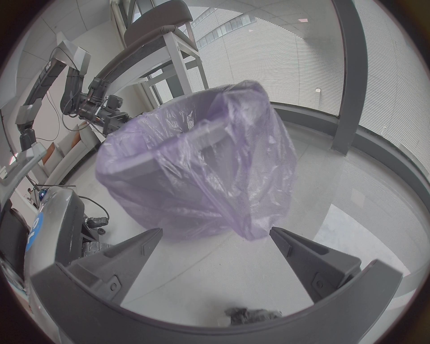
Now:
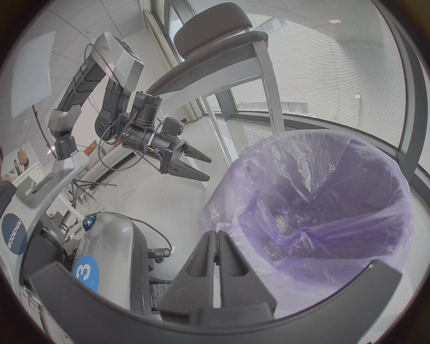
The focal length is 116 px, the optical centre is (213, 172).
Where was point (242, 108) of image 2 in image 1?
hidden
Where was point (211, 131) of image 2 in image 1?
hidden
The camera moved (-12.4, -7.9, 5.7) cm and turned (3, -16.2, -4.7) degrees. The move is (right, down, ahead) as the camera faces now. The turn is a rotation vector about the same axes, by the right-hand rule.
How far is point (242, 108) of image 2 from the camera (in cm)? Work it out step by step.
In image 1: hidden, so can't triangulate
Depth by eye ≈ 112.6 cm
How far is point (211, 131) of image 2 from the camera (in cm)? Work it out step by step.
In image 1: hidden, so can't triangulate
Depth by eye ≈ 120.1 cm
